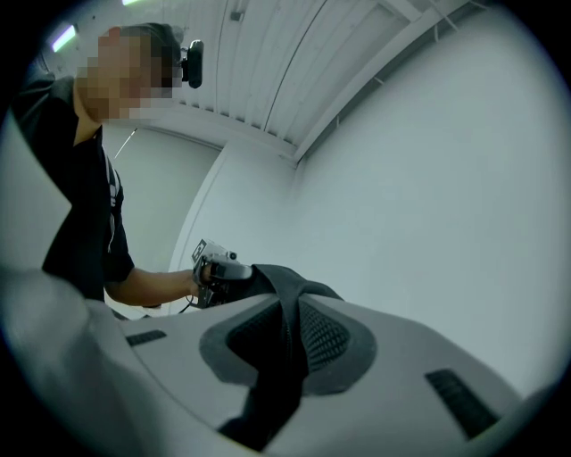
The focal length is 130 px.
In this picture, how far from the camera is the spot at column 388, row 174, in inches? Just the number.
20.0

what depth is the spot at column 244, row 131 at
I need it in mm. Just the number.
1464

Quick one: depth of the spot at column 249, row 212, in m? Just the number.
1.452

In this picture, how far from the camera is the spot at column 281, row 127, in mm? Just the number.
1473

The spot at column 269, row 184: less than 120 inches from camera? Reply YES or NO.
YES.

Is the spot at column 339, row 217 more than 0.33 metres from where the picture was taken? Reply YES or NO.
YES.

